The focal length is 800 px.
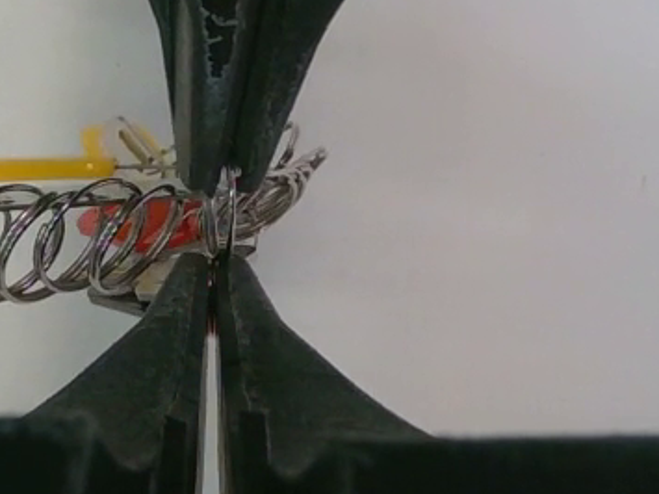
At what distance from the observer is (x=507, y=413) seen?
501 millimetres

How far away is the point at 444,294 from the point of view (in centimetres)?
45.9

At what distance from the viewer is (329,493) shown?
1.33 inches

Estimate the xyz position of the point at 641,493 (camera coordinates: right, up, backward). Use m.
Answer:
(0.012, -0.010, -0.035)

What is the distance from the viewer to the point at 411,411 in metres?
0.45

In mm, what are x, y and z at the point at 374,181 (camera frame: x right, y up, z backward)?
(21, 35, -418)

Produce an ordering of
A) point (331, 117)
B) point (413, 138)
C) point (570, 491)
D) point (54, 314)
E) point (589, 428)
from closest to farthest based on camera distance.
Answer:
point (570, 491) → point (54, 314) → point (331, 117) → point (413, 138) → point (589, 428)

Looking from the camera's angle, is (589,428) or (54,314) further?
(589,428)

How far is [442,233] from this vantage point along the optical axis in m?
0.45

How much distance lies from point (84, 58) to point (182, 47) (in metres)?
0.21

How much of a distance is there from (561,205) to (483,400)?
0.13m

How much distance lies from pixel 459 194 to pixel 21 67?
0.841 feet

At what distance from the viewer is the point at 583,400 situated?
0.55m

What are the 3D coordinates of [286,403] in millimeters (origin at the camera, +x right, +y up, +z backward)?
(-5, -15, -81)

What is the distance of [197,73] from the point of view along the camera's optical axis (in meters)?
0.12

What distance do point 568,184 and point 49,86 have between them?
1.126ft

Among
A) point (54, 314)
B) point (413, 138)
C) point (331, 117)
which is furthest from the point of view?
point (413, 138)

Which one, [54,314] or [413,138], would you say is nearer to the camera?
[54,314]

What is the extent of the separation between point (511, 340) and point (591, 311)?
0.267 ft

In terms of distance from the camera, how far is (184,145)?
0.439 ft

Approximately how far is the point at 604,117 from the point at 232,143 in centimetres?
46.2

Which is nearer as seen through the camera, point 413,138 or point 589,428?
point 413,138

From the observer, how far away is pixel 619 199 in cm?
56.1
